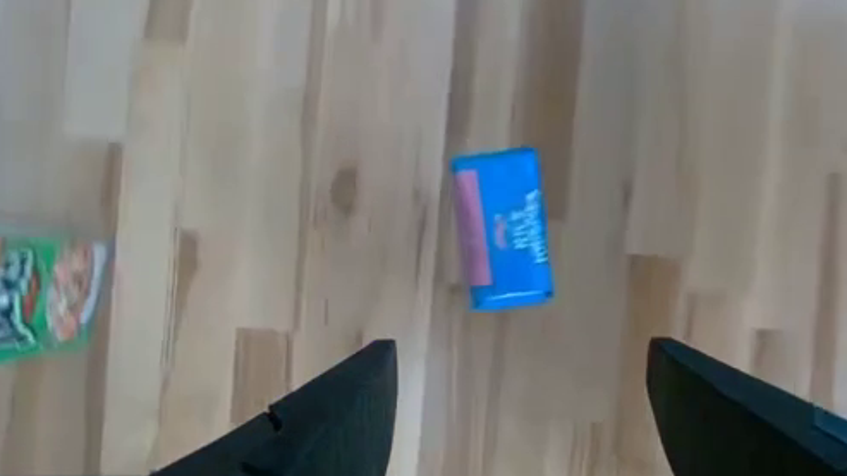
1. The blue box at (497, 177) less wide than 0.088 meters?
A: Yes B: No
A: Yes
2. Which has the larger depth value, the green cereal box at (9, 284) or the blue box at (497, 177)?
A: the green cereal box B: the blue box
A: the green cereal box
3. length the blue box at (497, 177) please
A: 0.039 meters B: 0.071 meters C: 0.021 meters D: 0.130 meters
B: 0.071 meters
